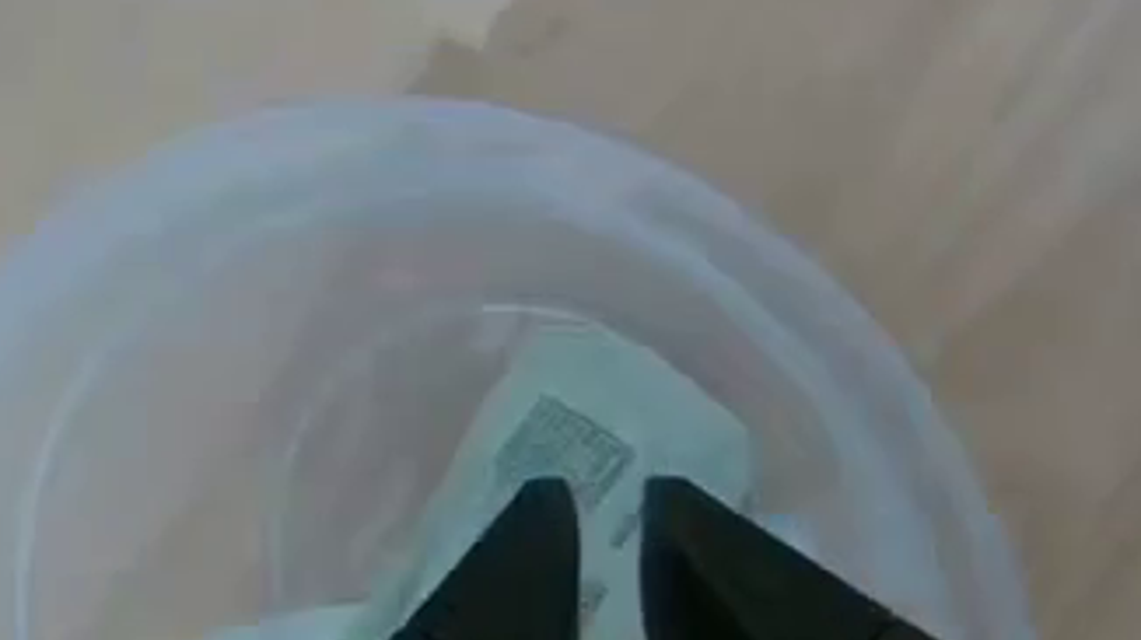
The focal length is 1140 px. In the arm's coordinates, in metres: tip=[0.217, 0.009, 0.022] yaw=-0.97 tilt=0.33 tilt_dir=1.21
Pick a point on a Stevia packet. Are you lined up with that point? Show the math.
Stevia packet: pixel (568, 431)
Spot straight below the gripper: (623, 453)
Gap right in the image: about -0.007 m
Gap up in the image: about 0.002 m
Image right, in the arm's axes = (cos(yaw), sin(yaw)) = (cos(-0.97), sin(-0.97)) = (0.565, -0.825)
Image up, in the arm's axes = (-sin(yaw), cos(yaw)) = (0.825, 0.565)
Move = gap right * image right + gap up * image up = -0.007 * (0.565, -0.825) + 0.002 * (0.825, 0.565) = (-0.002, 0.007) m
Target = tip + move = (0.217, 0.009) + (-0.002, 0.007) = (0.215, 0.016) m
Distance to move = sqrt((-0.002)^2 + 0.007^2) = 0.007 m
Lined up (within 0.02 m)? 0.007 < 0.02, so yes
